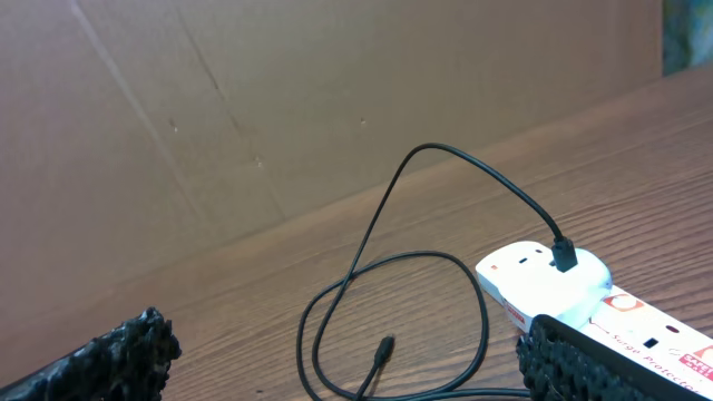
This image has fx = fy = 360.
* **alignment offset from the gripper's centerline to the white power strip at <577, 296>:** Right: 14 centimeters, down: 8 centimeters
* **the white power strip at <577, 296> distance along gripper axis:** 11 centimeters
